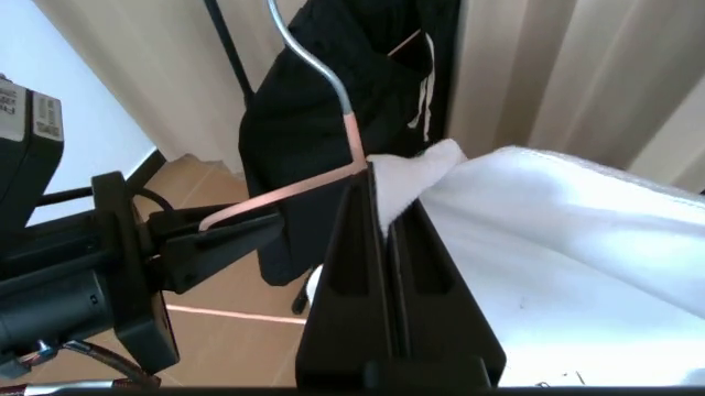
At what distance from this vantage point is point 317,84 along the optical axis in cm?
43.7

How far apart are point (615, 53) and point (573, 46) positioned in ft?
0.188

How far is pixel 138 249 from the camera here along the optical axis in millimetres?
181

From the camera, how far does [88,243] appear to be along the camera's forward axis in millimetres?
168

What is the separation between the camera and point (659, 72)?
1.679 feet

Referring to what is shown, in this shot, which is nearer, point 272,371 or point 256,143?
point 256,143

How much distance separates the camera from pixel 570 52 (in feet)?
1.822

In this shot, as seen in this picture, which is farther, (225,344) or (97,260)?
(225,344)

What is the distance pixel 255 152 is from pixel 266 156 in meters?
0.019

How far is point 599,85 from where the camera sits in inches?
22.67

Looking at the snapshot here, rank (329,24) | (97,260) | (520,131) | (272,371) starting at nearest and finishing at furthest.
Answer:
(97,260), (329,24), (520,131), (272,371)

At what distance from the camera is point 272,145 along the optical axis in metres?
0.481

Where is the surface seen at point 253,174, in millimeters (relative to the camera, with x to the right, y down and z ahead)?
(-136, -35, 510)

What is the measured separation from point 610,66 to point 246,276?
1278 millimetres

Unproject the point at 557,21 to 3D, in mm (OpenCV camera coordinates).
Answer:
(317, -269, 529)

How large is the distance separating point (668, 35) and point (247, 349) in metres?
1.313

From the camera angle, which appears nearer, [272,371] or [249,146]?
[249,146]

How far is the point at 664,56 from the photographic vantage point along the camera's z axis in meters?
0.492

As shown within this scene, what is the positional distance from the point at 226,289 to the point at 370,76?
3.780 ft

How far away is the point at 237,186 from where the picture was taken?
1.635 m

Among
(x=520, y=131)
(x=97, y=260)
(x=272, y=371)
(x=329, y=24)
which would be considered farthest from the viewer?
(x=272, y=371)

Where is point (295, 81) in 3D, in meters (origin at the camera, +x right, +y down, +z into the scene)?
(-0.062, -0.138, 0.419)

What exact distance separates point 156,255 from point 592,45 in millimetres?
640
